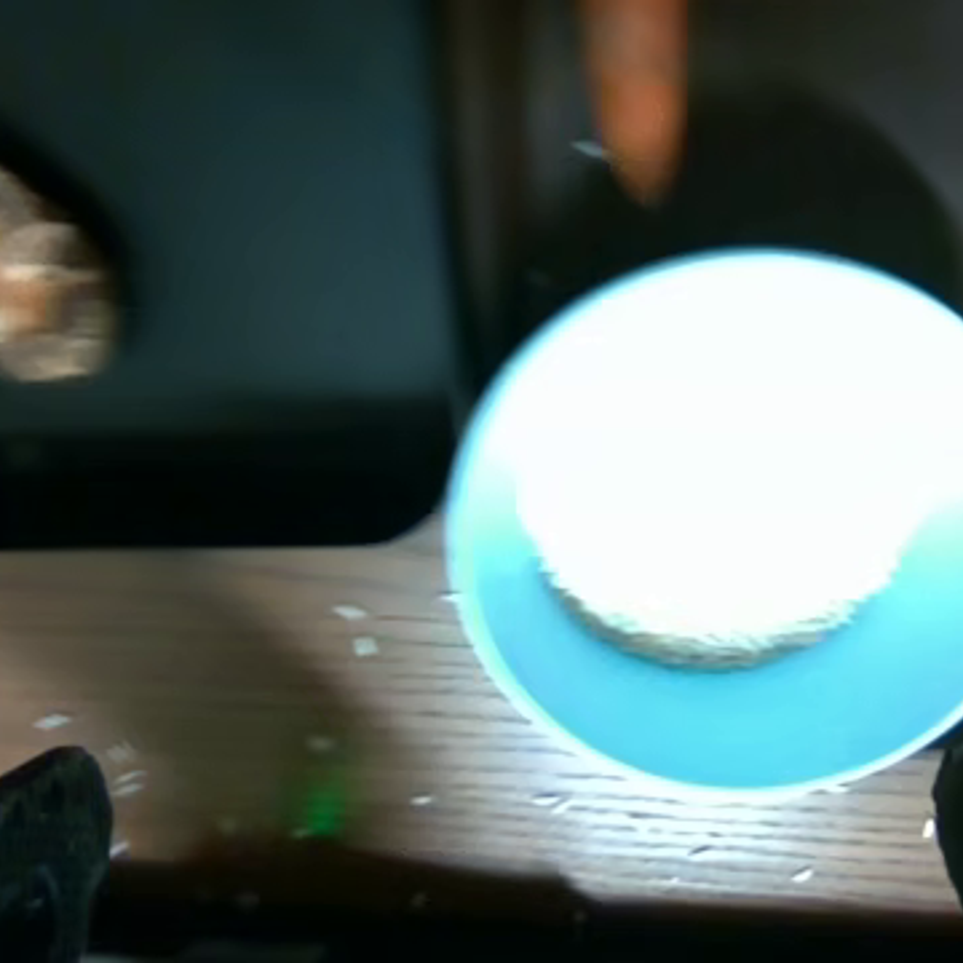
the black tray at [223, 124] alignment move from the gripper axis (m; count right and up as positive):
(-0.069, 0.058)
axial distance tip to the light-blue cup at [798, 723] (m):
0.089
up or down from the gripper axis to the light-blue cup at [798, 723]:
down
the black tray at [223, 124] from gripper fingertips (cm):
17.2
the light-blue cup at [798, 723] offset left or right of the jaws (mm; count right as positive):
66
